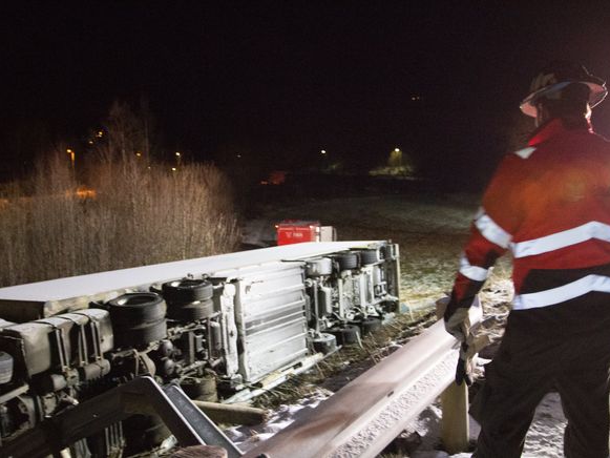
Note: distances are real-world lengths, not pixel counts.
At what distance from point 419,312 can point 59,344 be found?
736 centimetres

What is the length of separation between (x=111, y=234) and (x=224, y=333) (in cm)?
547

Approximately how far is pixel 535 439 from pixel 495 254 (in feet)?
5.62

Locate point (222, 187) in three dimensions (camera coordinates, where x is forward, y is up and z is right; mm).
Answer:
(19428, 1745, -3504)

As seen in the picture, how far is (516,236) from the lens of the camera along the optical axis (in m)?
2.17

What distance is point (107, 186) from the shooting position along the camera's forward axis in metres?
11.5

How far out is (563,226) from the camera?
81.8 inches

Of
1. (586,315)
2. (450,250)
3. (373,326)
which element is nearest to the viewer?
(586,315)

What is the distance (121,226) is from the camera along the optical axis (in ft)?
33.9

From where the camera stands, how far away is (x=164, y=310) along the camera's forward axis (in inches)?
186

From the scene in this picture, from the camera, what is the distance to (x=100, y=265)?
950 centimetres

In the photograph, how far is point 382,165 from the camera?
221ft

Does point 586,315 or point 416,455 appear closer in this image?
point 586,315

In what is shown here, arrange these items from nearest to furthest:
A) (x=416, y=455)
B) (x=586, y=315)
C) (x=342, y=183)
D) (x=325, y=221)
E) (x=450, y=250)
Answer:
(x=586, y=315) → (x=416, y=455) → (x=450, y=250) → (x=325, y=221) → (x=342, y=183)

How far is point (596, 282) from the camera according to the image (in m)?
2.08

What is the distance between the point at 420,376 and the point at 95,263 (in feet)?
27.9

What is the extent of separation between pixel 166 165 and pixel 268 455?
498 inches

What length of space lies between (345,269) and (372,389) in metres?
5.74

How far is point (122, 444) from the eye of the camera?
4.27 meters

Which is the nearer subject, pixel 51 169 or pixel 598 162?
pixel 598 162

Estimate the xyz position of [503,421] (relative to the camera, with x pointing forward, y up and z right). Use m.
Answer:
(2.11, -0.85, 0.87)

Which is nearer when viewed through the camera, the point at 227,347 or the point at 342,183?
the point at 227,347

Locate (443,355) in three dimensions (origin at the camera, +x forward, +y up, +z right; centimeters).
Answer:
(286, -76, 82)
